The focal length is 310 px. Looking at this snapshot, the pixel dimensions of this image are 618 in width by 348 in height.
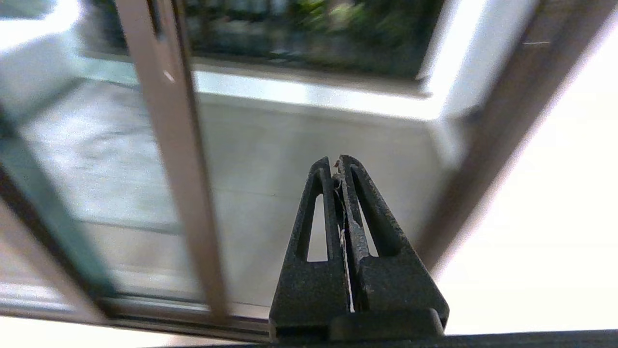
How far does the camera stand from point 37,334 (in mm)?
1156

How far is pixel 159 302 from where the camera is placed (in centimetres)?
116.4

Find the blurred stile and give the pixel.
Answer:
[169,121]

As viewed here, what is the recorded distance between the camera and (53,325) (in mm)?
1179

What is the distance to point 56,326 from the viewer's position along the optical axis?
1177 mm

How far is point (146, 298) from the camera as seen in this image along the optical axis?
3.816 ft

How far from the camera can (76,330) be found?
116.9 cm

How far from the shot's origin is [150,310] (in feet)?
3.861

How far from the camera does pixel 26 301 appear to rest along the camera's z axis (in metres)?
1.186

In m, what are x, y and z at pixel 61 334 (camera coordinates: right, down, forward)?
(-0.938, 0.588, 1.160)
